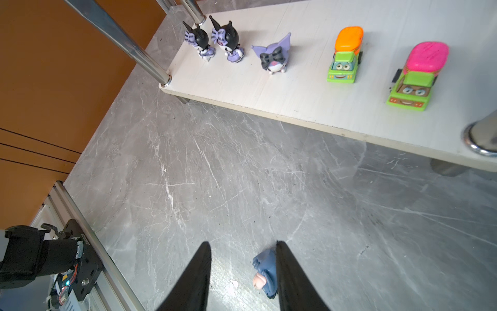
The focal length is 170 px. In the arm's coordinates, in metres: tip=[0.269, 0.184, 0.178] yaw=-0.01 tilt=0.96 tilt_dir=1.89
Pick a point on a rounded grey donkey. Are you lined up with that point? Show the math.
Rounded grey donkey: pixel (265, 271)
Going straight down, the gripper lands at: (295, 243)
Offset right in the picture ≈ -0.034 m
Offset up in the picture ≈ -0.029 m
Picture right, in the arm's axes = (cos(yaw), sin(yaw)) = (cos(-0.01), sin(-0.01)) = (1.000, -0.010)
Picture up, in the arm's axes = (-sin(yaw), cos(yaw)) = (0.010, 1.000)
Move = offset right × picture right + offset up × picture up = -0.034 × (1.000, -0.010) + (-0.029) × (0.010, 1.000) = (-0.034, -0.029) m
Goal = tip + move = (0.269, 0.184) + (-0.034, -0.029) = (0.235, 0.155) m
Length of the move = √((-0.034)² + (-0.029)²) = 0.045 m
Lined up (within 0.02 m)? 0.045 ≥ 0.02, so no
